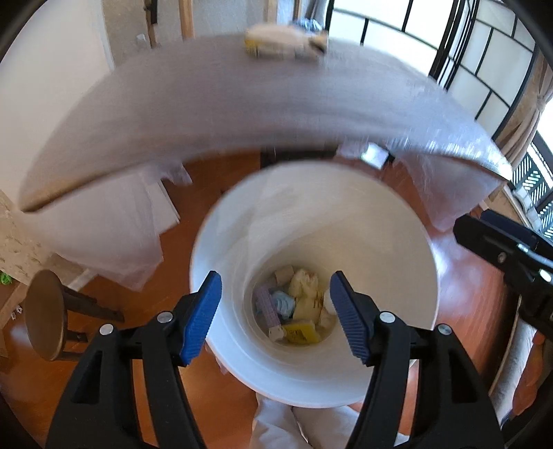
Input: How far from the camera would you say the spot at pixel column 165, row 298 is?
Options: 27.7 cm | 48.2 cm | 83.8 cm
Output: 83.8 cm
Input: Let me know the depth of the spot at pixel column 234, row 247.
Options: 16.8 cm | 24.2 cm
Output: 24.2 cm
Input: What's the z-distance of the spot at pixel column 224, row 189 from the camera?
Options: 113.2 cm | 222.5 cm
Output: 113.2 cm
